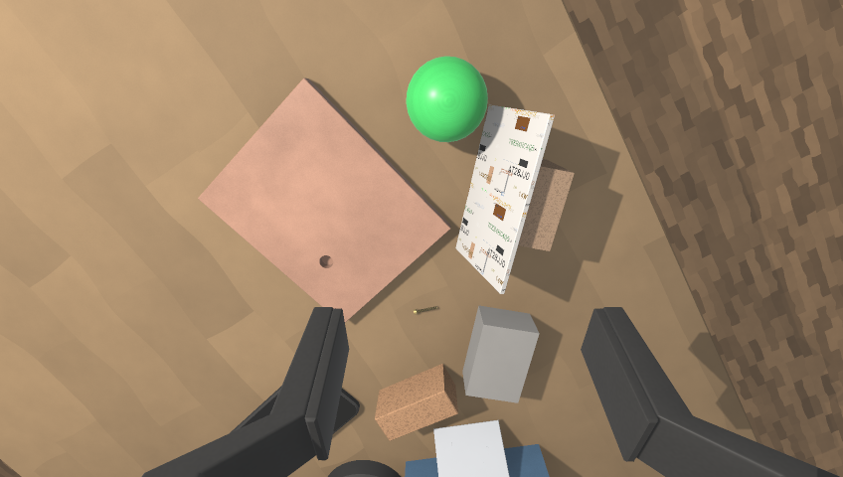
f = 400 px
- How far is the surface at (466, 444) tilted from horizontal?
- approximately 55 degrees
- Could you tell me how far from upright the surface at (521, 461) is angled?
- approximately 0 degrees
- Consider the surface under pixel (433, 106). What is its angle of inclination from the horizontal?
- approximately 21 degrees
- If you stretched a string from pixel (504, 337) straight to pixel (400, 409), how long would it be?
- approximately 0.113 m
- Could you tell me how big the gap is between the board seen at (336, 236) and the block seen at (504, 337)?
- approximately 0.074 m
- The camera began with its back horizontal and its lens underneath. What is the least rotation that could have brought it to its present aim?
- approximately 19 degrees
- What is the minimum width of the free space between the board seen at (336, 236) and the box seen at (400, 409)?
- approximately 0.084 m
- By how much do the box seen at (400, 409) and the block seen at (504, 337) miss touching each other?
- approximately 0.013 m
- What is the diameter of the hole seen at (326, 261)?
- approximately 0.012 m
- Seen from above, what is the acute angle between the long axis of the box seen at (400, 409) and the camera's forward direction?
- approximately 61 degrees
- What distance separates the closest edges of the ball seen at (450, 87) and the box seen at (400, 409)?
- approximately 0.209 m
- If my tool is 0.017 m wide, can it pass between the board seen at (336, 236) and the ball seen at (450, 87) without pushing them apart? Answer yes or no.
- yes
